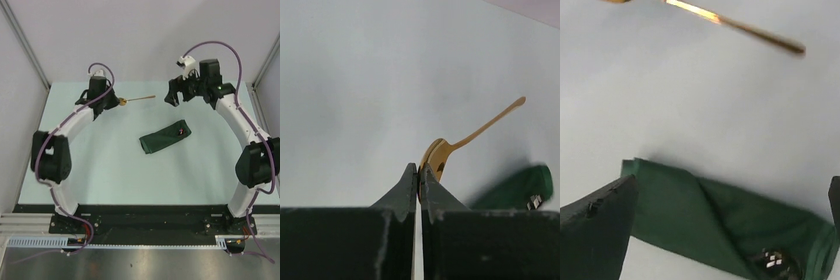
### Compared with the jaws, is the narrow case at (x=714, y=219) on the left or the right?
Left.

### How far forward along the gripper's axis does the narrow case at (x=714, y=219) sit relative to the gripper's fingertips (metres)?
Approximately 0.091 metres.

